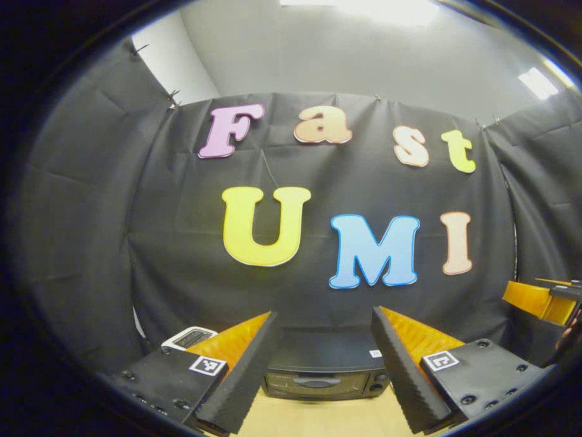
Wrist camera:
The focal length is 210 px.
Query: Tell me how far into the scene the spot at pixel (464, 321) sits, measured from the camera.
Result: 61.2 centimeters or so.
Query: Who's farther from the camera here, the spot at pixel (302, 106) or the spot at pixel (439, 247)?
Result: The spot at pixel (302, 106).
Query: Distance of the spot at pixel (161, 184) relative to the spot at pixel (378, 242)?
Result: Estimated: 102.8 centimeters.
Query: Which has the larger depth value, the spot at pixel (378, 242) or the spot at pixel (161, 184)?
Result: The spot at pixel (161, 184), by depth.
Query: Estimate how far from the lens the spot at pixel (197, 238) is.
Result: Somewhere near 77.7 centimeters.
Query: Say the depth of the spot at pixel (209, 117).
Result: 93.7 centimeters or so.
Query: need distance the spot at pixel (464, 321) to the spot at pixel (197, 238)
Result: Around 135.8 centimeters, point to point.
